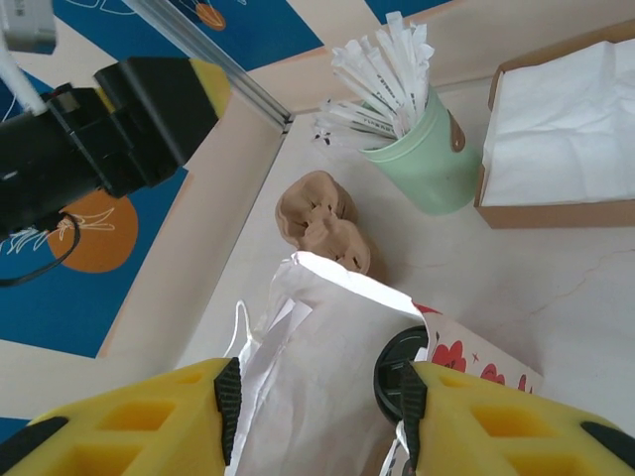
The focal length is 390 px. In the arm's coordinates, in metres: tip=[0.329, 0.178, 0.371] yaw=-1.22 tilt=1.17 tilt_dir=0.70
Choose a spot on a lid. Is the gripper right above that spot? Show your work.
Lid: at (394, 370)
Where the gripper would land: (584, 460)
Error right in the image ≈ -0.100 m
Error up in the image ≈ 0.063 m
Image right, in the arm's axes = (cos(yaw), sin(yaw)) = (cos(-1.22), sin(-1.22)) = (0.344, -0.939)
Image up, in the arm's axes = (-sin(yaw), cos(yaw)) = (0.939, 0.344)
Move = error right × image right + error up × image up = -0.100 × (0.344, -0.939) + 0.063 × (0.939, 0.344) = (0.025, 0.116) m
Goal = tip + move = (0.329, 0.178) + (0.025, 0.116) = (0.354, 0.294) m
Length of the move = √(0.025² + 0.116²) = 0.119 m
Lined up (within 0.02 m)? 0.119 ≥ 0.02, so no
